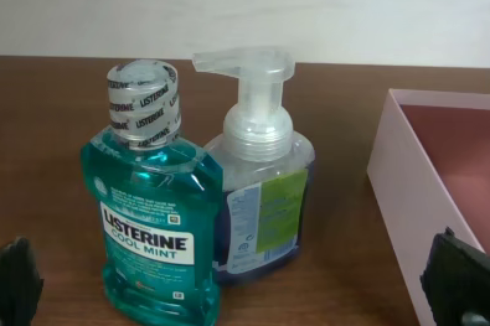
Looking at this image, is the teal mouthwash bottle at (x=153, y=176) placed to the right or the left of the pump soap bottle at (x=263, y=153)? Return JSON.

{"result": "left"}

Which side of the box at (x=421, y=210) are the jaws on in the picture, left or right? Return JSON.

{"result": "left"}

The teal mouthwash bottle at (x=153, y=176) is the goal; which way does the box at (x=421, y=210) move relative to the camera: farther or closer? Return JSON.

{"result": "closer"}

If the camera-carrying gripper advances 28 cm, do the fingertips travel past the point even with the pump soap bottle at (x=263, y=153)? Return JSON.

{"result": true}

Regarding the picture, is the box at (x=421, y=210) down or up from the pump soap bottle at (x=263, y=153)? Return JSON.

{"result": "down"}

